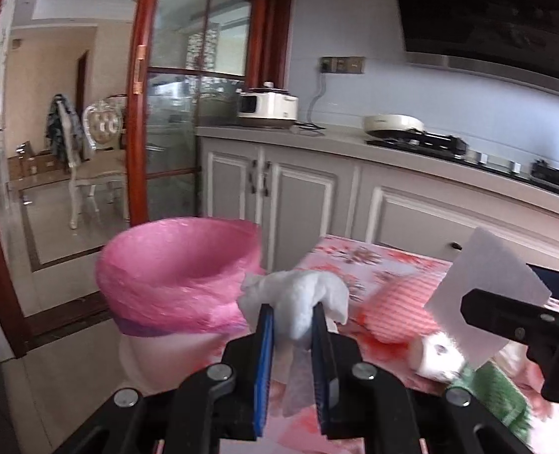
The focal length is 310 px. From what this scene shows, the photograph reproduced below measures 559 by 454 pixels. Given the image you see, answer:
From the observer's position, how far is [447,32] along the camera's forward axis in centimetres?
87.4

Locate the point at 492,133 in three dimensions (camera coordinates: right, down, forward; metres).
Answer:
(0.869, -0.398, 0.999)

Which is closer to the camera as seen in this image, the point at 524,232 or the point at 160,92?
the point at 524,232

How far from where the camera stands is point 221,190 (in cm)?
129.5

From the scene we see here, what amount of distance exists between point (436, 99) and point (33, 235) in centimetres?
292.5

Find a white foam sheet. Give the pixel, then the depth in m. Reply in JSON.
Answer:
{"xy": [483, 264], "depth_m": 0.124}

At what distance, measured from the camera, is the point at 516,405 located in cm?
19.6

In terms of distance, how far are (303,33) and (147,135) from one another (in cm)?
100.4

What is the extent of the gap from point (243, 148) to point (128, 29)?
434.6 centimetres

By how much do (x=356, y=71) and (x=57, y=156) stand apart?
91.80 inches

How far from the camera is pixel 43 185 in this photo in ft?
11.00

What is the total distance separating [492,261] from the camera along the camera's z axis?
12.1 centimetres

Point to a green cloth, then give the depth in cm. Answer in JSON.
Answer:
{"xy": [497, 393], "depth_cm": 22.5}

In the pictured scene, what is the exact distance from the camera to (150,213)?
1.42 metres

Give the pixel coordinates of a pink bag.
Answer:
(178, 274)

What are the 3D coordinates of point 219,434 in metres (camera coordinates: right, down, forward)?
(-0.015, 0.050, 0.061)

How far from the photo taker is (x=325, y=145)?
891mm

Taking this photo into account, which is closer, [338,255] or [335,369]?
[335,369]

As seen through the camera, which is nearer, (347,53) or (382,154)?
(382,154)

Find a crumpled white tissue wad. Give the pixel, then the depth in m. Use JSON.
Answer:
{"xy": [296, 302], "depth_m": 0.123}

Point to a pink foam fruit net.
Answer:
(400, 313)

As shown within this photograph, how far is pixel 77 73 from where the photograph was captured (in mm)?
4085
